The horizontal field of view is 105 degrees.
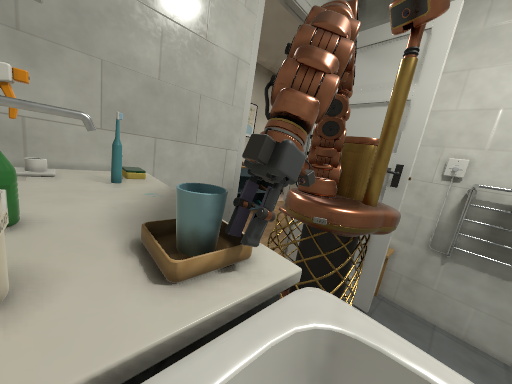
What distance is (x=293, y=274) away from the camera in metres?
0.291

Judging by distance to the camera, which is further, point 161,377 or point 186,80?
point 186,80

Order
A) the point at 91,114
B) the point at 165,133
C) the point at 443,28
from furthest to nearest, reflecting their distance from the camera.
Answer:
the point at 443,28, the point at 165,133, the point at 91,114

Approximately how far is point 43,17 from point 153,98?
358 mm

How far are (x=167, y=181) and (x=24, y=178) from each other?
505 mm

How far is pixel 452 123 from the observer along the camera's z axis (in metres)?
1.352

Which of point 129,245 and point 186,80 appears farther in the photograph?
point 186,80

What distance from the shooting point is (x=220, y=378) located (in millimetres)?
143

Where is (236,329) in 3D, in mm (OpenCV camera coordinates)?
(-18, 128, 184)

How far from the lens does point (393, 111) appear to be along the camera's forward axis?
698 millimetres

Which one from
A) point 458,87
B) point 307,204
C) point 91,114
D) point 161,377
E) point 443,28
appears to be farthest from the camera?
point 458,87

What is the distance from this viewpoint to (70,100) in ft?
2.311

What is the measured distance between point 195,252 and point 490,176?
6.002 feet

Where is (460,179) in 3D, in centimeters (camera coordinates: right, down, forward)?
(137.5, -8.4, 132.8)

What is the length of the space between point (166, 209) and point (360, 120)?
151.7cm

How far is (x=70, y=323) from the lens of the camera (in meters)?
0.164

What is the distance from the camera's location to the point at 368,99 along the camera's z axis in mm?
1413

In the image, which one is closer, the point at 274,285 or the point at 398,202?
the point at 274,285

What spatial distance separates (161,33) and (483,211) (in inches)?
80.88

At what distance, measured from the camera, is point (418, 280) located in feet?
4.911

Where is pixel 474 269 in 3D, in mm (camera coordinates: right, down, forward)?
(1426, 506, 1289)

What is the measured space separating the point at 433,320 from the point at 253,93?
3.535 m

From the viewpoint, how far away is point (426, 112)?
1.177 m
